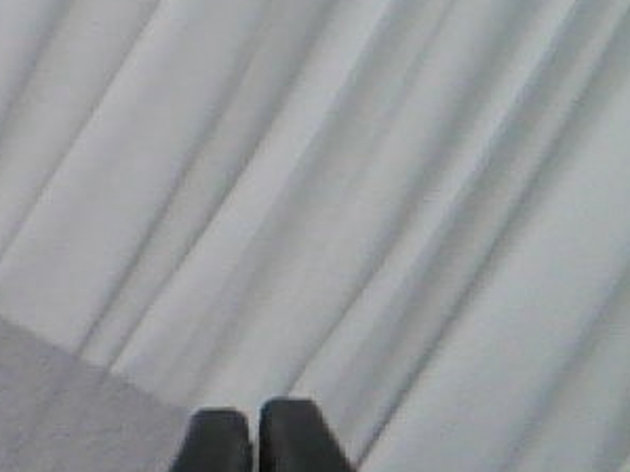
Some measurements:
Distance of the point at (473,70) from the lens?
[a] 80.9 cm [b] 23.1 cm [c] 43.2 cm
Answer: [a]
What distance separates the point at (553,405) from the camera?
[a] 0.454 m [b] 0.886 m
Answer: [b]
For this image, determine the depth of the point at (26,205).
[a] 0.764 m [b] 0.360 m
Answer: [a]
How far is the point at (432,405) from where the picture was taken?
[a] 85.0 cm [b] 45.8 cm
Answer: [a]
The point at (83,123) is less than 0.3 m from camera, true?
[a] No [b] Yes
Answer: [a]
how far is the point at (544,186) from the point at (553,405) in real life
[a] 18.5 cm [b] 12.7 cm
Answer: [a]
